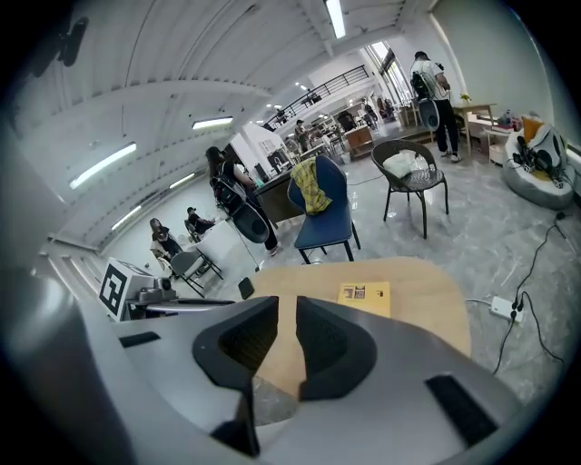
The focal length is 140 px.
Of the book at (366, 297) and pixel (195, 178), the more remote from the camera is pixel (195, 178).
Relative to the camera, pixel (313, 273) sits at a depth of 0.58 m.
Relative to the camera, pixel (168, 272) sits at a depth of 3.60 m.
Measured point to point, the book at (366, 297) and pixel (182, 173) are 5.76 m apart.
The additional distance from the camera to pixel (182, 173), beyond pixel (350, 272), is 3.38 m.
The depth of pixel (191, 291) is 2.22 m.
The photo places pixel (333, 252) at a depth of 1.24 m.
